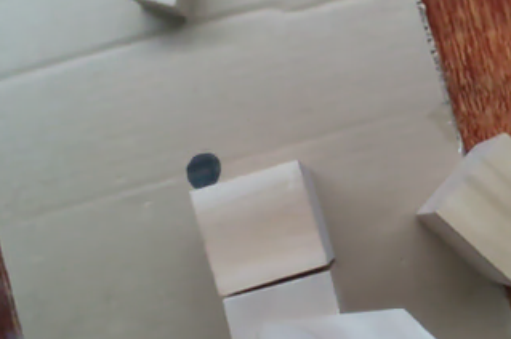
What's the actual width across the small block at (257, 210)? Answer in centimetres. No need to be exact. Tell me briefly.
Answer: It's about 6 centimetres across.
